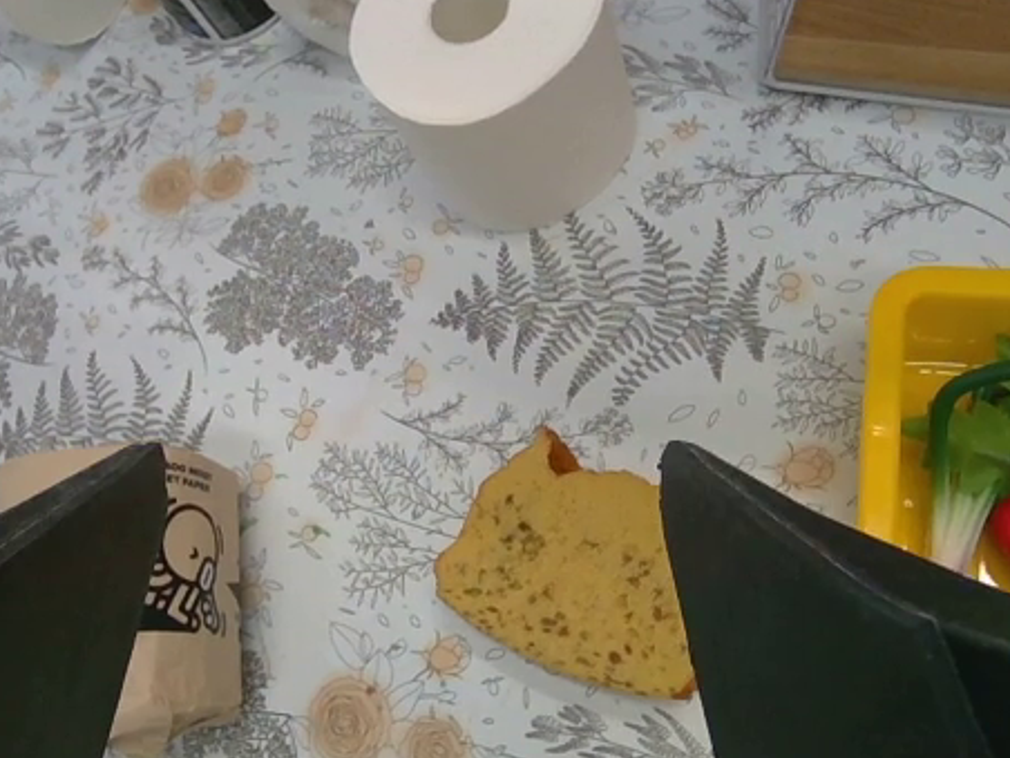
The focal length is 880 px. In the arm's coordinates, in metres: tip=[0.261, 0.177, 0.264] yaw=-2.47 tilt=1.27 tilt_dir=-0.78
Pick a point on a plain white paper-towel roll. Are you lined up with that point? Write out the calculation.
Plain white paper-towel roll: pixel (486, 30)
Spot straight below the gripper: (620, 598)
Error right in the image: about -0.029 m
Error up in the image: about 0.235 m
Image right, in the arm's axes = (cos(yaw), sin(yaw)) = (cos(-2.47), sin(-2.47)) = (-0.783, -0.622)
Image up, in the arm's axes = (-sin(yaw), cos(yaw)) = (0.622, -0.783)
Move = error right * image right + error up * image up = -0.029 * (-0.783, -0.622) + 0.235 * (0.622, -0.783) = (0.169, -0.166) m
New position = tip + move = (0.261, 0.177) + (0.169, -0.166) = (0.430, 0.011) m
Length of the move = sqrt(0.169^2 + (-0.166)^2) = 0.237 m
Lined up (within 0.02 m)? 0.237 >= 0.02, so no
